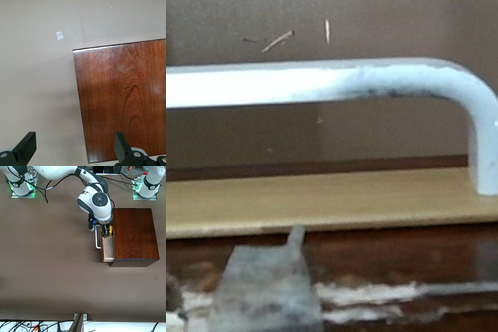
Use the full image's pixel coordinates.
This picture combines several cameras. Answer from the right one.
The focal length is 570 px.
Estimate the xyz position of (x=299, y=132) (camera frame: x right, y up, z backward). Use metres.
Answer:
(-0.015, 0.017, -0.287)

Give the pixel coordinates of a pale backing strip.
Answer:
(263, 205)

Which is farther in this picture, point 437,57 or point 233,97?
point 437,57

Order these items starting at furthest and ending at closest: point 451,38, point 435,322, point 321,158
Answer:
point 321,158, point 451,38, point 435,322

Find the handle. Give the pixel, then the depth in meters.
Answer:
[291, 91], 0.118 meters

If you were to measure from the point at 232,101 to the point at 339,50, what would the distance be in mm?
158

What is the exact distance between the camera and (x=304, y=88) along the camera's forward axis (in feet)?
0.385

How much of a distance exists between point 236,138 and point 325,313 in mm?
201

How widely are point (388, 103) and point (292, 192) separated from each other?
0.508 ft

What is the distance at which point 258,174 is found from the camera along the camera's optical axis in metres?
0.145

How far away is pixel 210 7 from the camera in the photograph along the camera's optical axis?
0.267 metres

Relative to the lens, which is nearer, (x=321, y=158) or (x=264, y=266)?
(x=264, y=266)

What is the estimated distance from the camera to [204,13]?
0.269 meters

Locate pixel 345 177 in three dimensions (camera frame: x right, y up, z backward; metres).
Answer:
(0.004, -0.003, -0.139)

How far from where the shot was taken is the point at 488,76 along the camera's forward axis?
10.66 inches

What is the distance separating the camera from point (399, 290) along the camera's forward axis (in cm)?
10.0

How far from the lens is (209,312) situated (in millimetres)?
103

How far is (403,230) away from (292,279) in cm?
2.8

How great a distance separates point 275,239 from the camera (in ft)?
0.391
